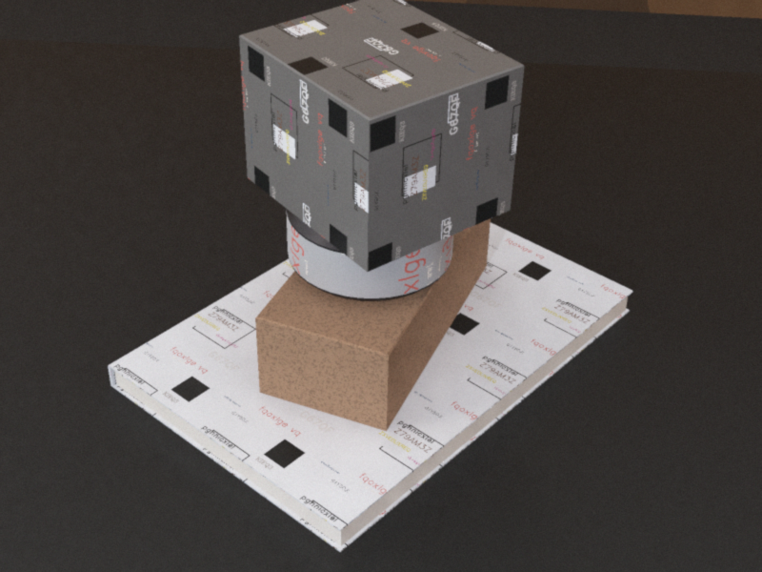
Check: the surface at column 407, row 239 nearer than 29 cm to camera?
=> No.
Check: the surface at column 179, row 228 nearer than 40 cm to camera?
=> No.
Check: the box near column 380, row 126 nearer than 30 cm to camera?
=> No.
